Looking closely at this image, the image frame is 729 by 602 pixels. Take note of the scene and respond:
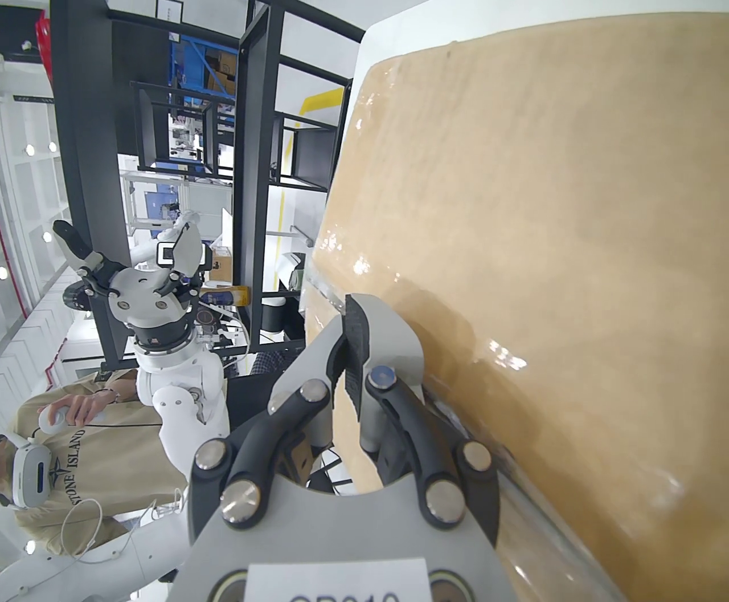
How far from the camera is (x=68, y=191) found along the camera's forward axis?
429 millimetres

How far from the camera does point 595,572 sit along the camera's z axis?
0.069 m

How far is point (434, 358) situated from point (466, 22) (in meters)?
0.349

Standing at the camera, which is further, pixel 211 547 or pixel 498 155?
pixel 498 155

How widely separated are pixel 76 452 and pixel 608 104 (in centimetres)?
127.3

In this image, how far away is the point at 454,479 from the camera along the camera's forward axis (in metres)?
0.060

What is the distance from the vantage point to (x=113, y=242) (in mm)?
610

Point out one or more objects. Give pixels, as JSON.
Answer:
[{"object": "headset", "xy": [33, 476]}]

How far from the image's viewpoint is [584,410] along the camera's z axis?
73 millimetres

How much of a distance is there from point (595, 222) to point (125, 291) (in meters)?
0.365

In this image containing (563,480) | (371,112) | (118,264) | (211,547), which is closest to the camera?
(211,547)

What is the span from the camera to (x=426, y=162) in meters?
0.112

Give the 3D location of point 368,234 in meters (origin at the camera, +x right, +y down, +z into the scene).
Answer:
(0.004, -0.033, 0.142)

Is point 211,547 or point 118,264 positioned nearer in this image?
point 211,547

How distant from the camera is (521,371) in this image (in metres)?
0.086

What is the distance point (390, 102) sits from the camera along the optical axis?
0.421ft

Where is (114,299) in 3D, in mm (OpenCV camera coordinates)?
(-254, 0, 276)

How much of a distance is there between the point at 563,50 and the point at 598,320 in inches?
3.04
